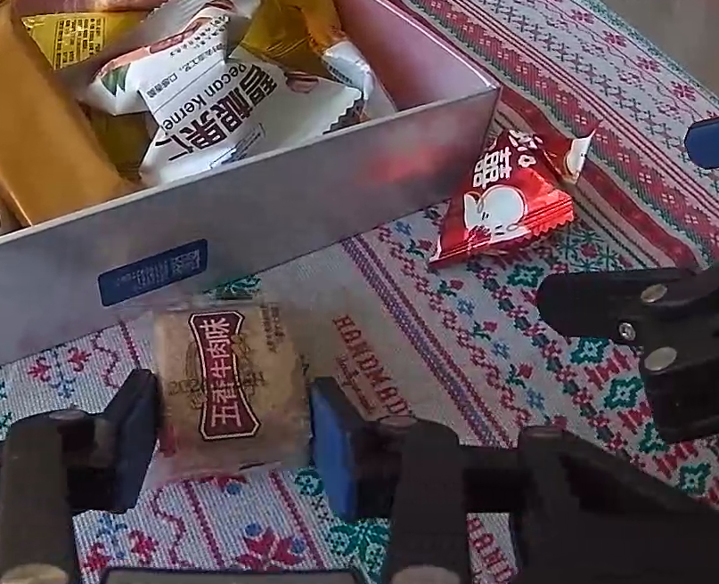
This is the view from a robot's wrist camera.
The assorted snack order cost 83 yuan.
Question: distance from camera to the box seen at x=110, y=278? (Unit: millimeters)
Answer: 164mm

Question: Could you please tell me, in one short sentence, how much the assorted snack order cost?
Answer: The assorted snack order cost 83 yuan.

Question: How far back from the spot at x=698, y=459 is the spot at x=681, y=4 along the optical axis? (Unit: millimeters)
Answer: 1202mm

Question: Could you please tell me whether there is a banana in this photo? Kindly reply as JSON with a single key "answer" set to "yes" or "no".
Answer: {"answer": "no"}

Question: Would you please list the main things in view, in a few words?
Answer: Open box, wrapped snacks, patterned cloth, gripper fingers

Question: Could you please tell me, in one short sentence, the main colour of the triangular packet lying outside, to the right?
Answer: The triangular packet is mainly red.

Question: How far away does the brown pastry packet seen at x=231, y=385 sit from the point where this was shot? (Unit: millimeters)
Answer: 148mm

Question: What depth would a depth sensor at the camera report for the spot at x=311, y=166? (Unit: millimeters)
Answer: 181mm

